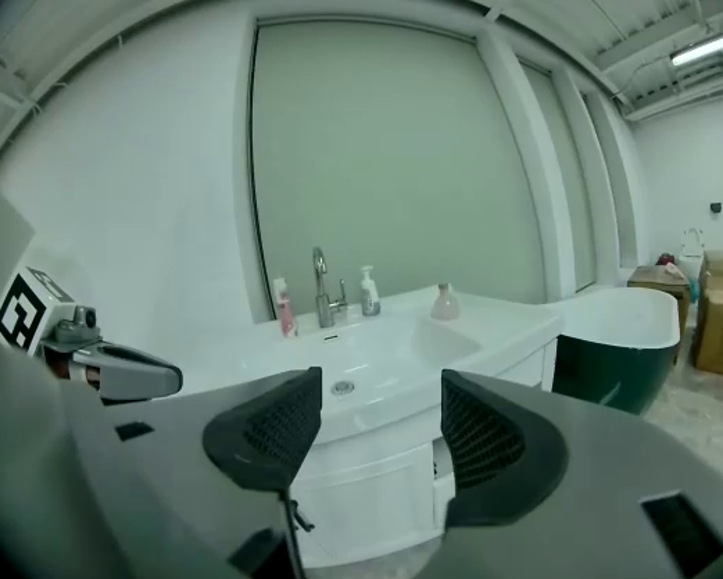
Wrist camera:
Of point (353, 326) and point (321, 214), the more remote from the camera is point (321, 214).
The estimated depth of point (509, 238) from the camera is 105.4 cm.
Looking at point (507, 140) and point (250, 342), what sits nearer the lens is point (250, 342).
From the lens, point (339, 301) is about 71.7 cm away.
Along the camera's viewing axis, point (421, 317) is 67.5 cm out.
